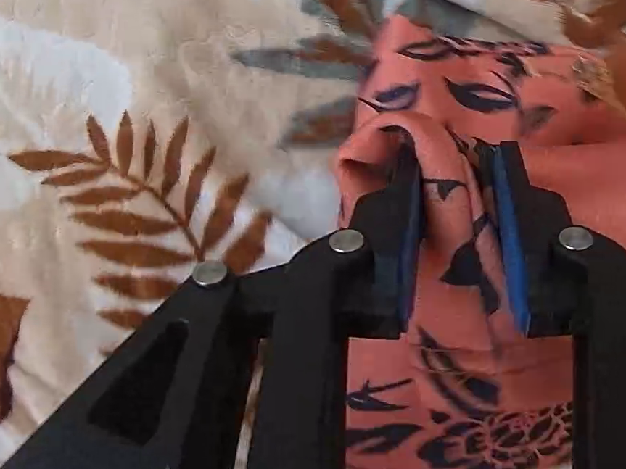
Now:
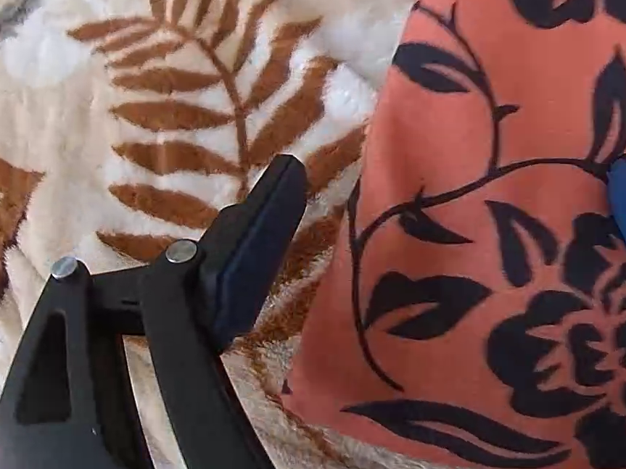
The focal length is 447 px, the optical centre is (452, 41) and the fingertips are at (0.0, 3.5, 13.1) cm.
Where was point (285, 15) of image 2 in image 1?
[223, 176]
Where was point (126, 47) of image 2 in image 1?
[78, 184]
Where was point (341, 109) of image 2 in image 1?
[277, 251]
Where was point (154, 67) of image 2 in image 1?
[113, 209]
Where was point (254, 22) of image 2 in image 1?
[197, 178]
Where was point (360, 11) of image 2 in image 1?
[278, 169]
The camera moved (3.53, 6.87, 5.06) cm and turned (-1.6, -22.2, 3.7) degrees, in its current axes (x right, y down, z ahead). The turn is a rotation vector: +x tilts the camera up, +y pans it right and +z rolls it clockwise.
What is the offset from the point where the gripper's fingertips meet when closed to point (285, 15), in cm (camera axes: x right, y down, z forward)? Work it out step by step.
Match in image 1: (223, 176)
Lens distortion: too large to triangulate
Depth by eye ≈ 15.7 cm
Right of the camera ≈ -6.2 cm
Down from the camera ≈ -0.9 cm
From the fingertips = (right, down, depth) - fingertips = (-6.2, -0.9, 15.7) - (0.0, 3.5, 13.1) = (-6.2, -4.4, 2.6) cm
Between the fingers? no
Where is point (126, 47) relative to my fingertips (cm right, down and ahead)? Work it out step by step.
Match in image 1: (78, 184)
Lens distortion: too large to triangulate
Depth by eye ≈ 15.1 cm
Right of the camera ≈ -13.7 cm
Down from the camera ≈ 0.3 cm
From the fingertips = (right, down, depth) - fingertips = (-13.7, 0.3, 15.1) - (0.0, 3.5, 13.1) = (-13.7, -3.2, 2.0) cm
Between the fingers? no
